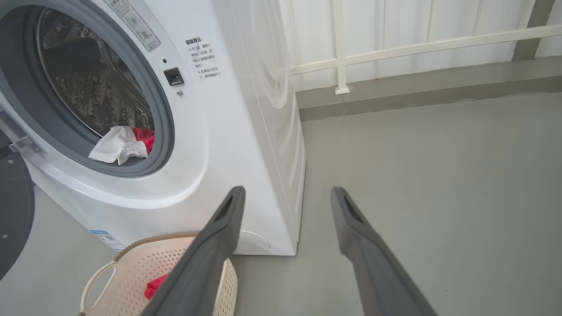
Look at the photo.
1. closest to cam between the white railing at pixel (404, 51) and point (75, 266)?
Point (75, 266)
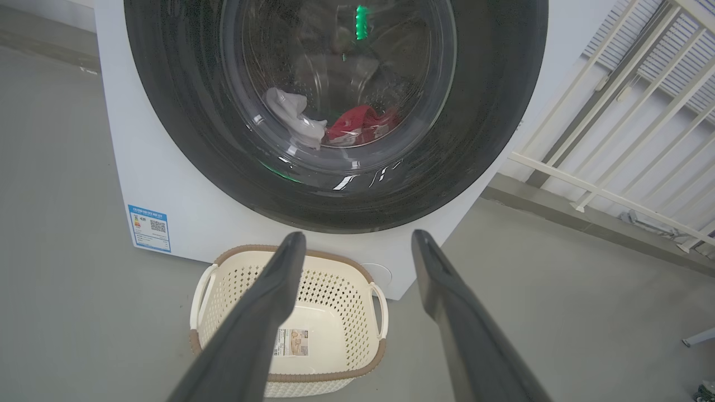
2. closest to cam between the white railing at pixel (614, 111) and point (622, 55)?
Point (622, 55)
